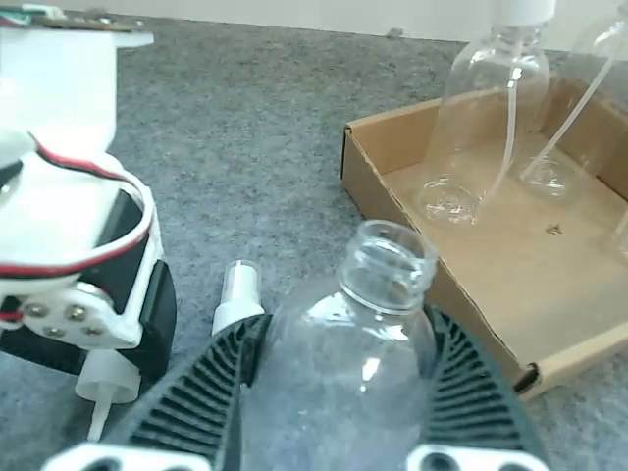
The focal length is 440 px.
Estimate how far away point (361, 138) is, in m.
0.238
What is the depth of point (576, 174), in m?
0.273
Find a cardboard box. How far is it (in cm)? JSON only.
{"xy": [542, 293], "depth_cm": 21.6}
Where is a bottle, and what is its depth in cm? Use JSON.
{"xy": [335, 401], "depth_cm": 9.6}
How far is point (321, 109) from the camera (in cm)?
31.4
